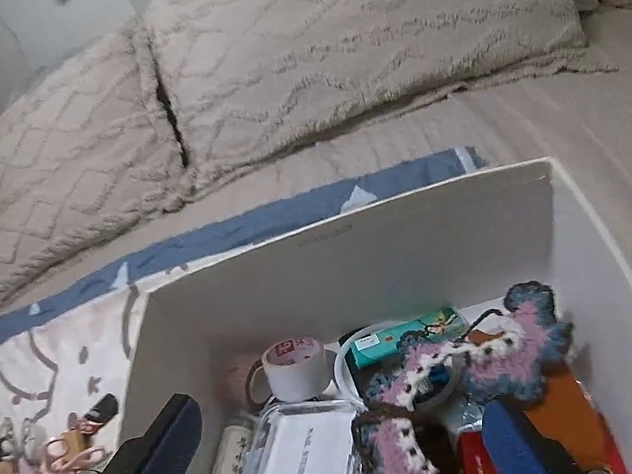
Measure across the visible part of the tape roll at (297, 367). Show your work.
Real span ≈ 4.5 cm
Edge pixels: (281, 341), (292, 402)
Span in pixels = √((292 - 281)² + (402 - 341)²) = 62 px
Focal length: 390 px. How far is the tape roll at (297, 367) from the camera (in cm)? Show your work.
Depth = focal length × real span / span in pixels = 390 × 4.5 / 62 = 28.3 cm
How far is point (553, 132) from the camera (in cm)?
36.3
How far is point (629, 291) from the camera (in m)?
0.13
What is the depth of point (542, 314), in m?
0.20
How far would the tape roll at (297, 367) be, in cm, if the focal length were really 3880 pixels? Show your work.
Depth = focal length × real span / span in pixels = 3880 × 4.5 / 62 = 281.6 cm
